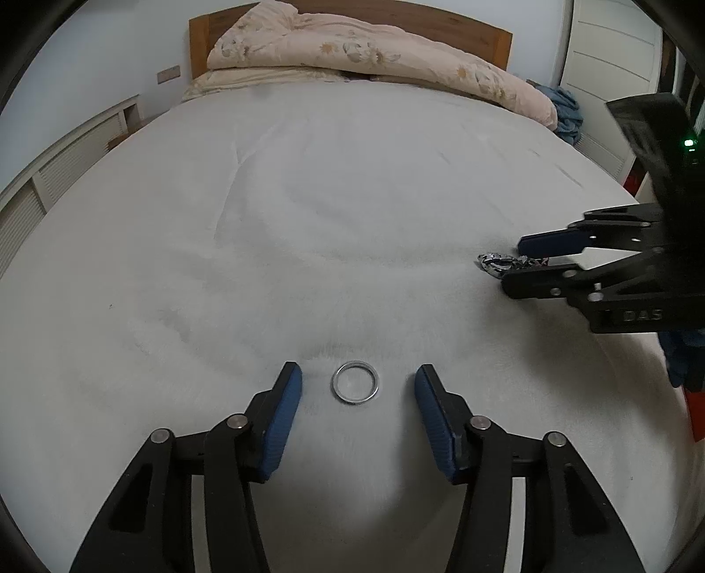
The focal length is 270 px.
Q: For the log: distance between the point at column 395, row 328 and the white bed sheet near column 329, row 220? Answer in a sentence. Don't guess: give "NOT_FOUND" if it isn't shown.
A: The direct distance between the point at column 395, row 328 and the white bed sheet near column 329, row 220 works out to 10.0 cm.
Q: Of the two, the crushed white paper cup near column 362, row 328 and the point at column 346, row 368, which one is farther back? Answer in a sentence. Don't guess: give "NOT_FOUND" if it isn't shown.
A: NOT_FOUND
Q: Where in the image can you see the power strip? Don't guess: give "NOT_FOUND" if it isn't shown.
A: NOT_FOUND
